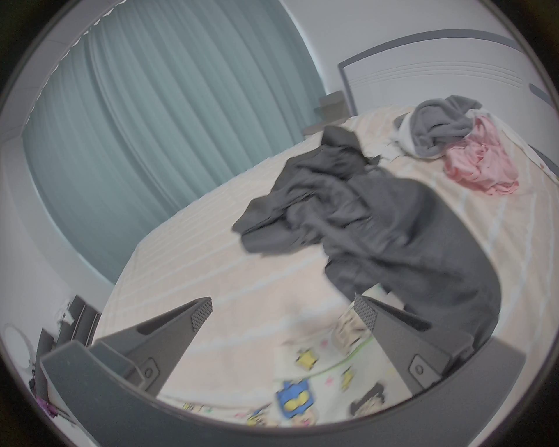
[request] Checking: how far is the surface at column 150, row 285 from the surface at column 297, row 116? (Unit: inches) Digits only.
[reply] 60.3
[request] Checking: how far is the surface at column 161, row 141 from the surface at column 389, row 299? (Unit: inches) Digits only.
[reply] 58.0
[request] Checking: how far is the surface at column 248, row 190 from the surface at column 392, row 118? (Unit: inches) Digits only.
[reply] 24.8
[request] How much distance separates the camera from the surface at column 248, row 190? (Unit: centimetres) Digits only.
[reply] 60.5
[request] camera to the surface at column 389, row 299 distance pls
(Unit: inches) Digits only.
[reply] 5.5
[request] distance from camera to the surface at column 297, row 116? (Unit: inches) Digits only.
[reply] 46.6
